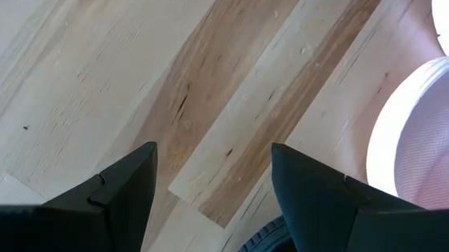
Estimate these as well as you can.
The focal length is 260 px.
What's the forward offset of the pink slide at 417,140 from the fingertips along the tool axis in cm? A rough figure will do.

6

What direction, left or right, puts the gripper in line with the pink slide at 417,140?

right

